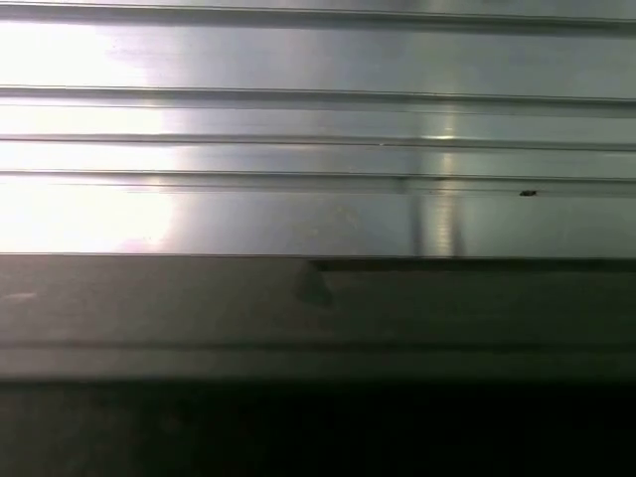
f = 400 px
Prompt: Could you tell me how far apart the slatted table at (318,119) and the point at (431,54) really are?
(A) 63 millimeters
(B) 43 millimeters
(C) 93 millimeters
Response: A

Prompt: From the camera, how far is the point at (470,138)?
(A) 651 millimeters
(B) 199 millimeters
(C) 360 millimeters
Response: B

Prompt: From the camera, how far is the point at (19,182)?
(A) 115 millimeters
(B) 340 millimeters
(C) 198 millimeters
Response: C

